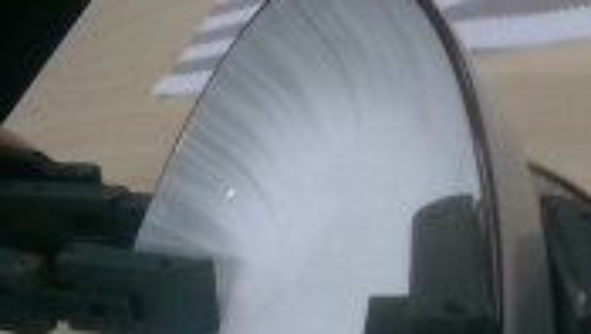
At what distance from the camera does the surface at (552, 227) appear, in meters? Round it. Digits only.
0.09

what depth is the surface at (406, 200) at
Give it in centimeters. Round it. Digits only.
16

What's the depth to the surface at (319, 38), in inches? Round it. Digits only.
7

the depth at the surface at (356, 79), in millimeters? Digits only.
174

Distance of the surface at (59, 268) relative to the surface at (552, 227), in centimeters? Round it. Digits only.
15

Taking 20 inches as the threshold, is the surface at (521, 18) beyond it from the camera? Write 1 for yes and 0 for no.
0

